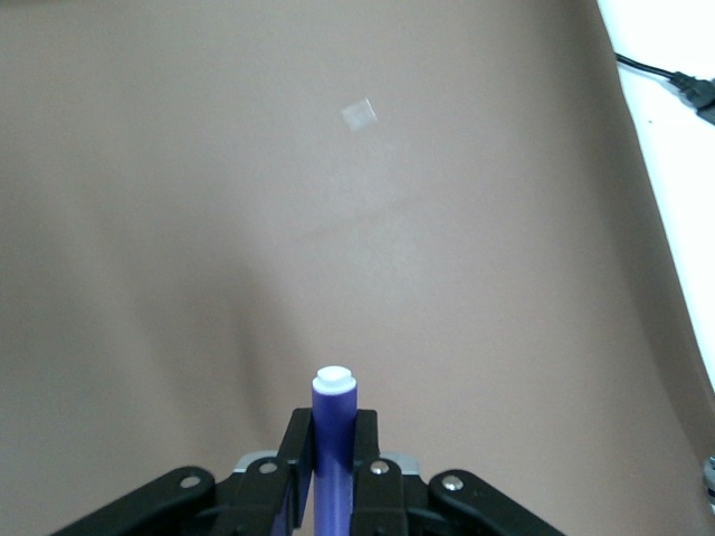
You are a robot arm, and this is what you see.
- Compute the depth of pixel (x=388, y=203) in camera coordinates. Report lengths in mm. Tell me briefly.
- Pixel (x=388, y=203) sits about 432 mm away.
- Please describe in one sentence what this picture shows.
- A black robotic gripper holds a purple, marker-like object with a white end in front of a plain brownish-beige surface, with part of a black cable visible against a bright white area at the upper right.
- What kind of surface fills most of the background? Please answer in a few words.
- A plain, brownish-beige surface
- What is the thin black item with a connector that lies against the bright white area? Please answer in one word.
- Cable
